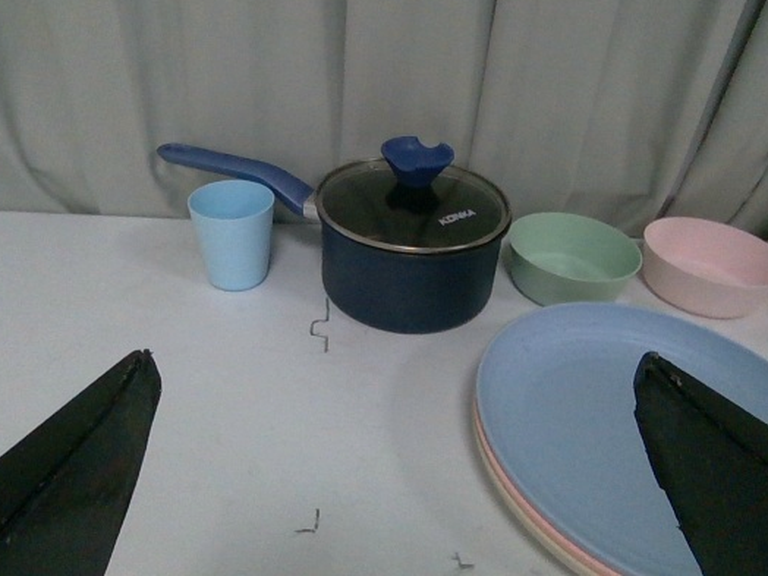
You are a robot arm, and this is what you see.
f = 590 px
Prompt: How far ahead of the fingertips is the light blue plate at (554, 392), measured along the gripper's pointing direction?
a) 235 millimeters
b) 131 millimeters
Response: a

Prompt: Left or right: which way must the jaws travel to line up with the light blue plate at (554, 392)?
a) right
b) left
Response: a

